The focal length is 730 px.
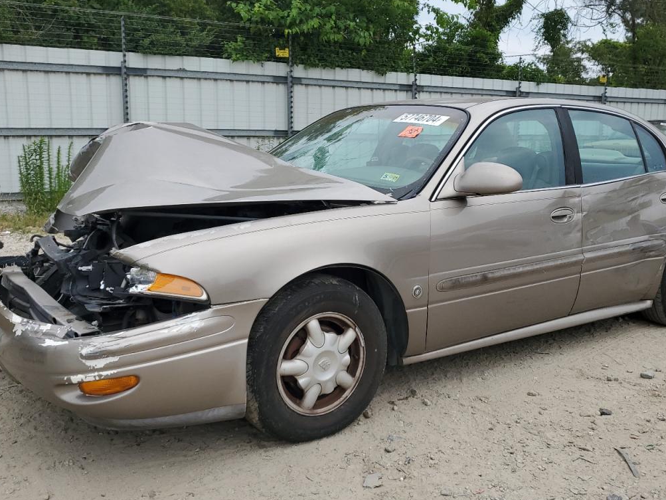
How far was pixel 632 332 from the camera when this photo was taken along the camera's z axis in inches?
192

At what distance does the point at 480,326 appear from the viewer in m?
3.84

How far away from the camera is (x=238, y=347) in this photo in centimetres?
296

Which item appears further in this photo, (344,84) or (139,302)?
(344,84)

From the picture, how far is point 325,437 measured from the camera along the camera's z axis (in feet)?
10.9

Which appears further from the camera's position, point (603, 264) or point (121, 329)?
point (603, 264)

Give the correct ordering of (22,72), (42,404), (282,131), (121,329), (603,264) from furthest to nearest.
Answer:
(282,131) > (22,72) > (603,264) > (42,404) > (121,329)

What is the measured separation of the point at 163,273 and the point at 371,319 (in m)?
1.00

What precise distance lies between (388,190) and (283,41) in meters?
8.97

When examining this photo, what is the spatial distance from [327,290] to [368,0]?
35.4 feet

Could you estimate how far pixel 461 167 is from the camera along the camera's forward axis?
373cm

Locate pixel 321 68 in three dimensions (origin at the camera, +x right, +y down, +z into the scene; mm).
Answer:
(-187, -3047, 12308)

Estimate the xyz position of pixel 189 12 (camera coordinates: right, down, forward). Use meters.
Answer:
(-3.86, -6.38, 19.85)

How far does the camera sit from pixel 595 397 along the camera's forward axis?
12.5ft

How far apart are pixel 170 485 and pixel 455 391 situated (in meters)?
1.61

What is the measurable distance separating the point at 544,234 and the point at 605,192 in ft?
2.11

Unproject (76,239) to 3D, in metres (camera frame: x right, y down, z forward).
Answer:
(-1.30, -0.05, 3.76)

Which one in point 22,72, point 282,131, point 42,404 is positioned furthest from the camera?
point 282,131

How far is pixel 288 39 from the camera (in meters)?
12.0

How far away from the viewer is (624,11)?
25.9 meters

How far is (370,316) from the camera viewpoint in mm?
3337

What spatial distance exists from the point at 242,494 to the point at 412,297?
1.20 m
